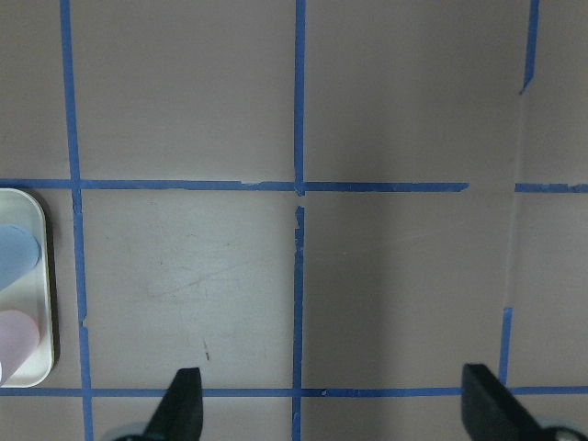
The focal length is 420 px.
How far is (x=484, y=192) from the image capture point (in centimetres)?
46.7

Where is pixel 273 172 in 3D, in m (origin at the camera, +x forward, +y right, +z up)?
(0.458, -0.027, 0.051)

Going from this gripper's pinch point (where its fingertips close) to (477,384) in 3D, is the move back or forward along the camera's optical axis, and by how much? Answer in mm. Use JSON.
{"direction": "back", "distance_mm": 27}

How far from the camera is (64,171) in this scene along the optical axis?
17.77 inches

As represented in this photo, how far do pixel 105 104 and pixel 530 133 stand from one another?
1.490 feet

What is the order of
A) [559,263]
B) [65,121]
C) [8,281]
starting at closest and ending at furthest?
1. [8,281]
2. [65,121]
3. [559,263]

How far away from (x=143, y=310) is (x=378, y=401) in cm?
29.0

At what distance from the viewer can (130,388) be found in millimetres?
488

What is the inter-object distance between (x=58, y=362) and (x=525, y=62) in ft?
2.003

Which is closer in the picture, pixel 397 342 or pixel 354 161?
pixel 354 161

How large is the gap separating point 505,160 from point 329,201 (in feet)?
0.647

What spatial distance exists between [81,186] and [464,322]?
17.74 inches

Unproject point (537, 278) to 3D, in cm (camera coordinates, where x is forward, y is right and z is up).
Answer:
(48.2, 27.2, -6.7)

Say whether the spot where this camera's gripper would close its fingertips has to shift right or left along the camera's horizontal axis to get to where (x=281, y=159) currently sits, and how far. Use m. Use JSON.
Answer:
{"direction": "left", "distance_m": 0.030}

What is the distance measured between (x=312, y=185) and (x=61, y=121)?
273mm

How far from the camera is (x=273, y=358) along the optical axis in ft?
1.600

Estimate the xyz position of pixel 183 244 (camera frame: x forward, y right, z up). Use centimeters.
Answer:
(46.6, -12.6, -2.7)

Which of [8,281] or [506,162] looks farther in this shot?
[506,162]

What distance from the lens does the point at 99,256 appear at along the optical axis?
46.6 centimetres

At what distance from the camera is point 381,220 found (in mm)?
468

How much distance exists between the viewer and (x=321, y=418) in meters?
0.499

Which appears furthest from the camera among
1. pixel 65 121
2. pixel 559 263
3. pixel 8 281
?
pixel 559 263

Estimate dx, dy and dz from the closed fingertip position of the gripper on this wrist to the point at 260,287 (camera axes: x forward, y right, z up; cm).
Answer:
(31.5, -5.4, -1.7)

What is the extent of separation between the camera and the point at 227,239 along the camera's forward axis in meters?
0.467

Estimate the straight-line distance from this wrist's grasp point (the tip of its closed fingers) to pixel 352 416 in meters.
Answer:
0.385

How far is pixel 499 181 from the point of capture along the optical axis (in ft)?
1.527

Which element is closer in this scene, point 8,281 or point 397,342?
point 8,281
